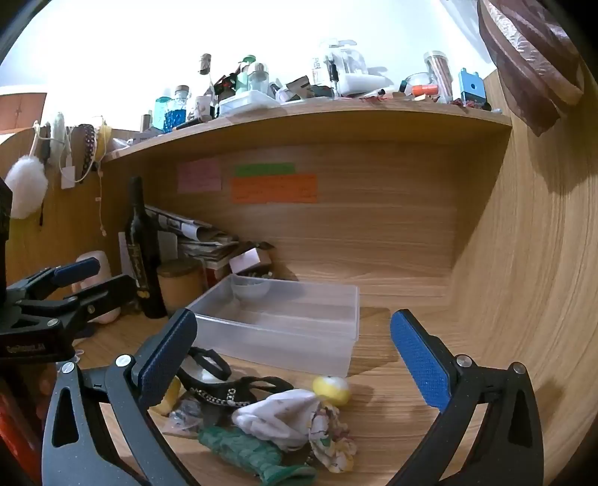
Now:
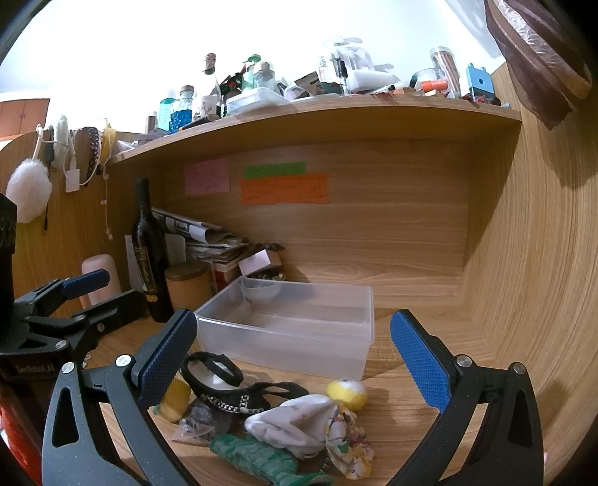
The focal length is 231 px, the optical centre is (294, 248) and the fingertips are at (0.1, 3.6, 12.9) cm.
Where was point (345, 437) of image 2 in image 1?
[327, 431]
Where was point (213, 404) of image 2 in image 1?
[202, 397]
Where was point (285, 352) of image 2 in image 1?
[272, 348]
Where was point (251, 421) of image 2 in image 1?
[238, 414]
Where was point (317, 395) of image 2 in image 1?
[301, 390]
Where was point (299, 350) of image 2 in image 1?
[285, 346]
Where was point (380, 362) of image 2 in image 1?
[364, 359]
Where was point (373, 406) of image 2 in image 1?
[357, 402]
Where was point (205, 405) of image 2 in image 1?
[194, 398]
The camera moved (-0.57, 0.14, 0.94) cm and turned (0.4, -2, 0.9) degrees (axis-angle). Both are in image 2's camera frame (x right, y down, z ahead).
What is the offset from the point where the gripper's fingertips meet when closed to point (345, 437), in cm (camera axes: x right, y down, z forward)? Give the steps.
Same point in image 1: (327, 431)
Lens distortion: too large to triangulate
Depth by eye ≈ 13.9 cm
Right of the camera ≈ 4.2 cm
Down from the camera ≈ 15.6 cm
Offset = (right, down, depth) - fingertips = (4.2, 15.6, 13.9) - (0.1, 3.6, 12.9) = (4.1, 12.0, 1.0) cm
Is that point where the fingertips would close? no
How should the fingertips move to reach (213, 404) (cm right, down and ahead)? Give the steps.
Same point in image 1: (202, 397)
Lens distortion: too large to triangulate
Depth by eye ≈ 17.8 cm
Right of the camera ≈ -7.9 cm
Down from the camera ≈ 15.3 cm
Offset = (right, down, depth) - fingertips = (-7.9, 15.3, 17.8) - (0.1, 3.6, 12.9) = (-8.0, 11.7, 4.9) cm
Is that point where the fingertips would close? no
